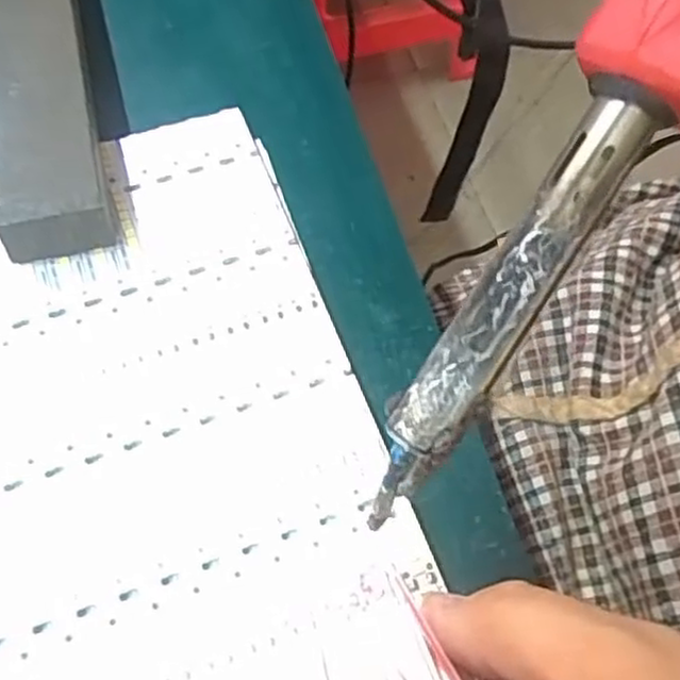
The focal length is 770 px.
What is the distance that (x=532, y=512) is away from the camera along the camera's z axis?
278 mm

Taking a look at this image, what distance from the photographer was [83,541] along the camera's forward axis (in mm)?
202

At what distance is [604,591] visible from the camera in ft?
0.91

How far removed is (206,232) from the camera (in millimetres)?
244

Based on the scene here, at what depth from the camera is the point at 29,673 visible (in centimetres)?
18.7

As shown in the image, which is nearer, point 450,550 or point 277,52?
point 450,550

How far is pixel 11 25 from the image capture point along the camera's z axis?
256 mm

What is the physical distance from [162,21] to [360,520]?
0.21 meters

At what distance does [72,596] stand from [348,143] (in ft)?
0.57

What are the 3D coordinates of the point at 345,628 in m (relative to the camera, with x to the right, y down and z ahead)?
(0.001, 0.073, 0.196)

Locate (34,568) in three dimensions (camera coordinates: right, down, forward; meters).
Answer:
(-0.079, 0.059, 0.198)

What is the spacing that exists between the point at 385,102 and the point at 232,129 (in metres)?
1.01

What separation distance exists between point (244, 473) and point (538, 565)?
118 mm

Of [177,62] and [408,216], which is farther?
[408,216]

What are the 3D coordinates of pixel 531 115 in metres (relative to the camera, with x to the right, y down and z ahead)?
(0.293, -0.345, 1.173)

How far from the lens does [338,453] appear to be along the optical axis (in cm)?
21.7

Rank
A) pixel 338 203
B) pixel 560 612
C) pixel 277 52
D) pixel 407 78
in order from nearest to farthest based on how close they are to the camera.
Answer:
1. pixel 560 612
2. pixel 338 203
3. pixel 277 52
4. pixel 407 78

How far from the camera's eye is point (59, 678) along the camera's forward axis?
0.19 m

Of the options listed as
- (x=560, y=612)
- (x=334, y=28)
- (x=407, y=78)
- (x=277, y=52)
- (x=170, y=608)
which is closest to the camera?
(x=560, y=612)

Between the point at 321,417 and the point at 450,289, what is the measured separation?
18.9 cm

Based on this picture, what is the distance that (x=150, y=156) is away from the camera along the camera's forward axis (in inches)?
10.06

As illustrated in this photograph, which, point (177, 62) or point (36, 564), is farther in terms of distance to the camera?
point (177, 62)

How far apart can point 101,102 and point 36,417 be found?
0.364 feet
